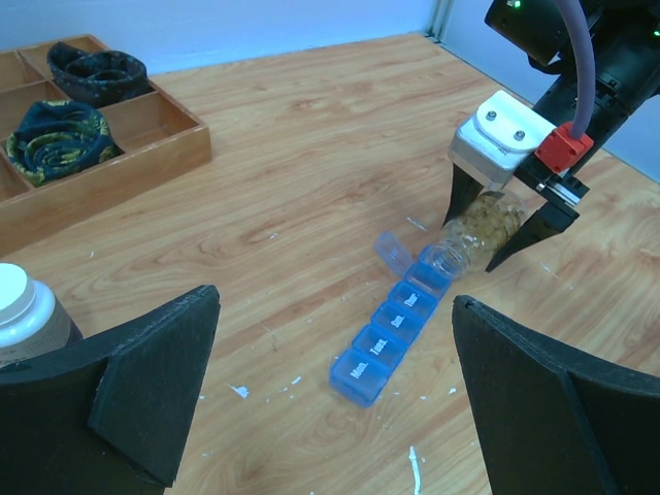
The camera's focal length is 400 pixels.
[INFO] the spot at pixel (307, 33) camera distance: 70 centimeters.
[INFO] the spot at pixel (44, 89) to the spot at pixel (304, 409) straight line: 45 centimeters.
[INFO] the spot at pixel (327, 72) camera range: 64 centimeters.
[INFO] distance camera to the spot at pixel (306, 90): 60 centimeters.
[INFO] camera depth of the spot at pixel (345, 297): 37 centimeters.
